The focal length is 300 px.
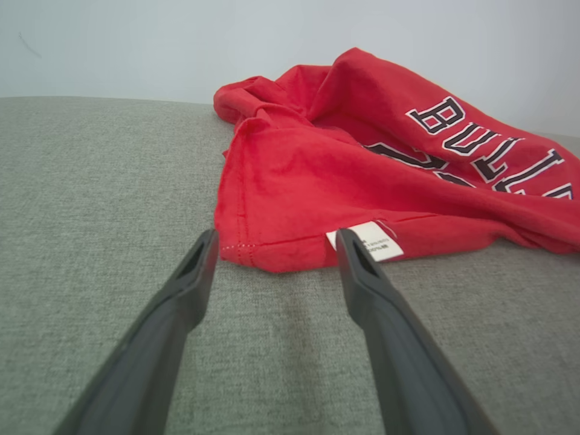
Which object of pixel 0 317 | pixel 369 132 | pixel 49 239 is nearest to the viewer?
pixel 0 317

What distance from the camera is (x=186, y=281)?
8.1 centimetres

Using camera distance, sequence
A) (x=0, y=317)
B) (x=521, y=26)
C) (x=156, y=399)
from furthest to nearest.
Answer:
(x=521, y=26)
(x=0, y=317)
(x=156, y=399)

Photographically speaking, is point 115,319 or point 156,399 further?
point 115,319

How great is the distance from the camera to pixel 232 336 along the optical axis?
0.394ft

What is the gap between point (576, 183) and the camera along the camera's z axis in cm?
21.8

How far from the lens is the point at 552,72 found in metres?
0.570

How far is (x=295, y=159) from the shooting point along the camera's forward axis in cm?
18.2

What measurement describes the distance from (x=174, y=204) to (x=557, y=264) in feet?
0.791

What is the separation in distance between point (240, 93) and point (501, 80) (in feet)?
1.817

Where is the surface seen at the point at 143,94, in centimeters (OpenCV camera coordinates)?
(-23.2, -19.6, 45.7)

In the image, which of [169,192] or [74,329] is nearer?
[74,329]

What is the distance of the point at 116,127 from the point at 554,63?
0.751 meters

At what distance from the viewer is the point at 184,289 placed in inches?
3.09

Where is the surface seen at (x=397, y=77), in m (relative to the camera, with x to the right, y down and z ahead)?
(0.084, -0.110, 0.236)

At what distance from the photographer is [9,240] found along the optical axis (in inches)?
5.38

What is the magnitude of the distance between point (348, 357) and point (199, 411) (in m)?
0.063

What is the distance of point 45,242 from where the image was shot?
0.139 m

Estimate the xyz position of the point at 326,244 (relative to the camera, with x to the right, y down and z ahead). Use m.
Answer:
(0.018, 0.013, 0.145)

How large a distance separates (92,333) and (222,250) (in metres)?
0.063

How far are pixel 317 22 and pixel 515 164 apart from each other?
36.4 cm

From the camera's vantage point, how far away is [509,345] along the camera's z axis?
13.9 centimetres
